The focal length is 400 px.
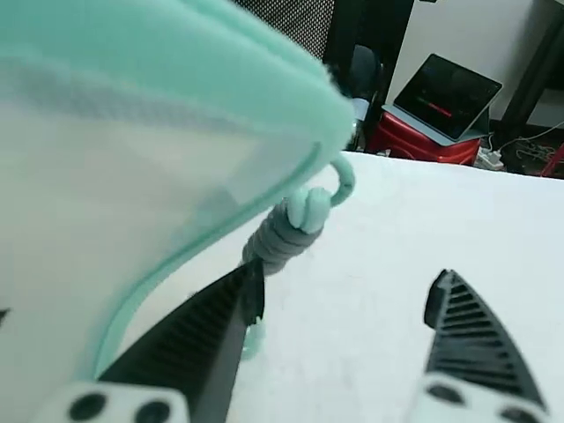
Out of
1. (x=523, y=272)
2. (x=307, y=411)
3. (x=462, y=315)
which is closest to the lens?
(x=462, y=315)

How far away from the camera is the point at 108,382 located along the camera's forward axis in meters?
0.078

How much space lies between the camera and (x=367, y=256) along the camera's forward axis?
11.76 inches

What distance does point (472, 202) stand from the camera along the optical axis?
0.364 meters

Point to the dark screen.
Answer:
[448,87]

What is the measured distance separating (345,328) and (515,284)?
0.464 ft

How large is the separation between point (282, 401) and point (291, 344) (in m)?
0.034

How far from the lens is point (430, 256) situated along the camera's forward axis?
306 mm

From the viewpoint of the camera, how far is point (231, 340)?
0.339ft

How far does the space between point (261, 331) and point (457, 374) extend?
0.175 metres

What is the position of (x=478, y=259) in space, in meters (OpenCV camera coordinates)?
(0.146, 0.037, 0.311)

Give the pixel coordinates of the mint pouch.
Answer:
(133, 133)

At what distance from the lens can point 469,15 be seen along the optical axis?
1.752 metres

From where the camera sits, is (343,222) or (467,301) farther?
(343,222)

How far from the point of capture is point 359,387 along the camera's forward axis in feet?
0.734

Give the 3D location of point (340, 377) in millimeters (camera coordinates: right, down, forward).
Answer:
(28, 94, 227)

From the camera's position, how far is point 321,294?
0.878 feet

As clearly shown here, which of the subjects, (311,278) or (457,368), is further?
(311,278)

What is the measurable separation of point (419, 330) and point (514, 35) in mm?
1990
